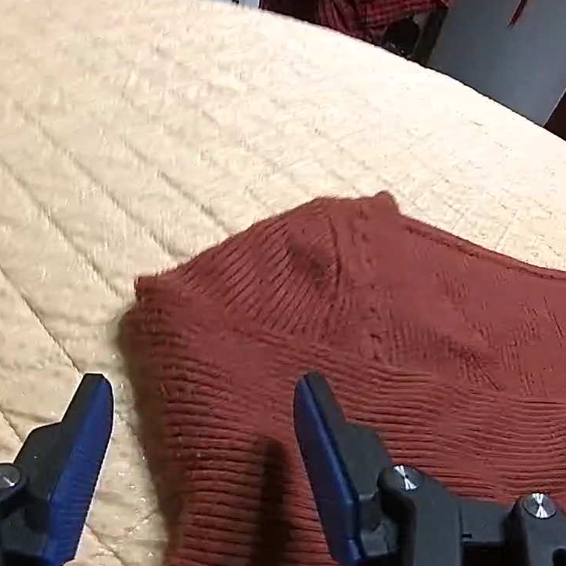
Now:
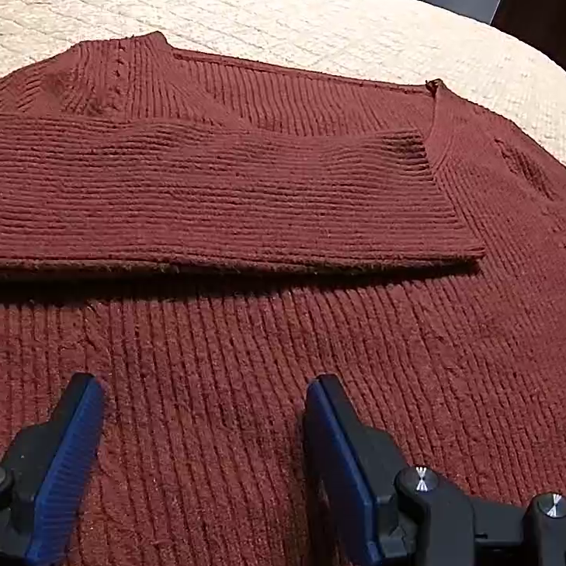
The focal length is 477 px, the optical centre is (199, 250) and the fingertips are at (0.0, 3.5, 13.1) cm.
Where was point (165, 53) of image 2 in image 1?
[400, 225]
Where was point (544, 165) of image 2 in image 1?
out of view
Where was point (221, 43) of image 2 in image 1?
[403, 184]
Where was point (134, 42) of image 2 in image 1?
[372, 207]
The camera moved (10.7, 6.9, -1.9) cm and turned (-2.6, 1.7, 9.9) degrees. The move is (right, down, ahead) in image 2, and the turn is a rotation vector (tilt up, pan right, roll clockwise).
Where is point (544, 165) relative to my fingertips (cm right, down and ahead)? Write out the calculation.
Same point in image 1: out of view, so can't triangulate
Estimated depth ~ 23.6 cm
Right of the camera ~ 21.5 cm
Down from the camera ~ -5.3 cm
Offset = (right, down, depth) - fingertips = (21.5, -5.3, 23.6) - (0.0, 3.5, 13.1) = (21.5, -8.8, 10.5) cm
If I closed now, would that point be between the fingertips? no
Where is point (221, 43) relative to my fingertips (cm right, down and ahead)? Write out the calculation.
Same point in image 1: (403, 184)
Lens distortion: too large to triangulate
Estimated depth ~ 28.7 cm
Right of the camera ~ 1.4 cm
Down from the camera ~ -13.4 cm
Offset = (right, down, depth) - fingertips = (1.4, -13.4, 28.7) - (0.0, 3.5, 13.1) = (1.4, -16.9, 15.6) cm
If I closed now, would that point be between the fingertips? no
